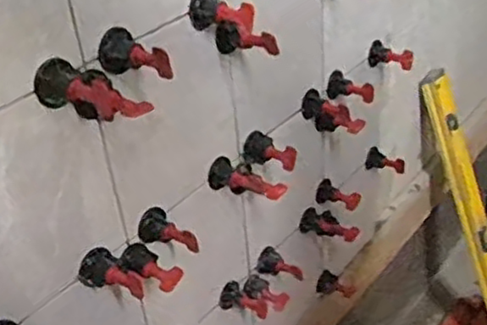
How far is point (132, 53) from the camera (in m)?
0.433
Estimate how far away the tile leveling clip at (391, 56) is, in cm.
78.9
